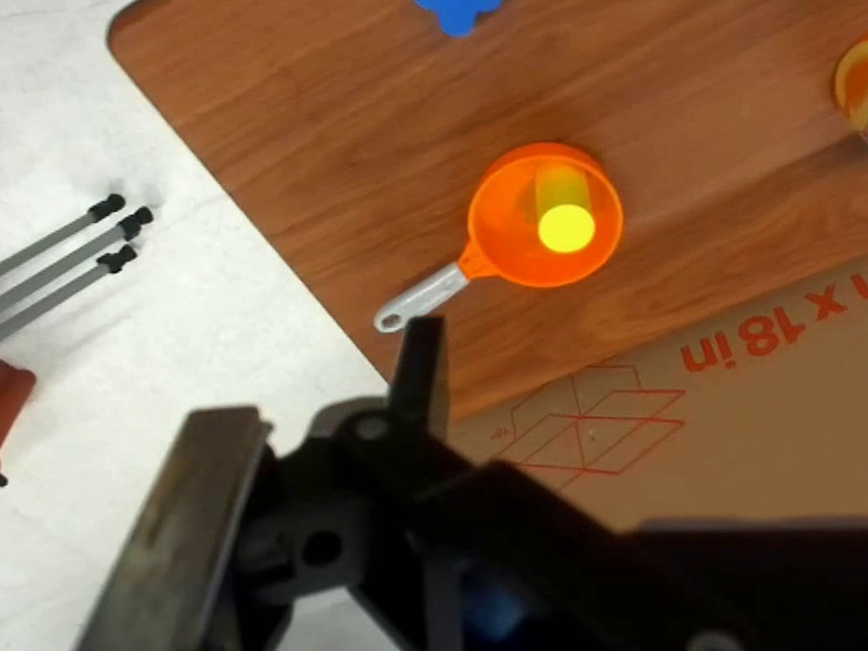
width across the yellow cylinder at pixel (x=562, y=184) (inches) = 1.2
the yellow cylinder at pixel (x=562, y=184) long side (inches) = 2.1
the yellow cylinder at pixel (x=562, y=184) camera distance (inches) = 18.0
